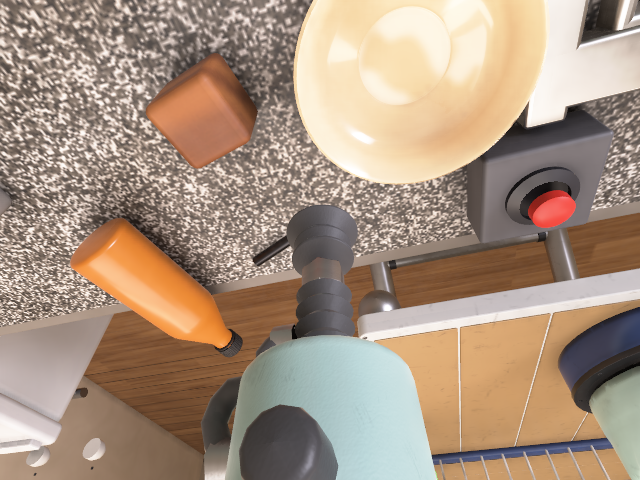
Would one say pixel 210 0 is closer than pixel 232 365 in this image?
Yes

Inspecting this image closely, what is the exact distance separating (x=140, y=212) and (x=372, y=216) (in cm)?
22.6

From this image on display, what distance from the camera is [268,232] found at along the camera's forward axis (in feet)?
1.197

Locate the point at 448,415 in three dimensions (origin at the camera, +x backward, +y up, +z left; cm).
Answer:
(-50.8, -25.0, -18.3)

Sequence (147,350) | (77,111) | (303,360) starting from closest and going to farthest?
(303,360), (77,111), (147,350)

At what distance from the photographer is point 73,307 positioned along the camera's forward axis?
44.5cm

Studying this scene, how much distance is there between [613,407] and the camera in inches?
13.20

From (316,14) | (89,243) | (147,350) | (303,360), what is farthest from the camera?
(147,350)

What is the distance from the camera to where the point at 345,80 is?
0.832 feet

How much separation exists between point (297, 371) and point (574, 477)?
90.1 centimetres

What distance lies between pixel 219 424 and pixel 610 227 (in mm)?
1970

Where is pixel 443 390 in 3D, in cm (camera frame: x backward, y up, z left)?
(-45.4, -19.2, -15.8)

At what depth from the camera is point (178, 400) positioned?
2.676 m

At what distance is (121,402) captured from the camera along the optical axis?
266.4 centimetres

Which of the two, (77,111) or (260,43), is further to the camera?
(77,111)

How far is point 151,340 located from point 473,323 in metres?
2.173

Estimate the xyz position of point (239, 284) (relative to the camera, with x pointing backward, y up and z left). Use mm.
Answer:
(-419, -52, 95)

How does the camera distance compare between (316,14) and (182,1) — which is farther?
(182,1)

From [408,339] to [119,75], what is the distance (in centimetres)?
34.8

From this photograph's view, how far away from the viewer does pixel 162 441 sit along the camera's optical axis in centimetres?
299.8

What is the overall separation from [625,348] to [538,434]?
31.7 centimetres

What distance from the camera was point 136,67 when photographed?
257mm

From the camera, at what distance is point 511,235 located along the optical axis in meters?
0.315
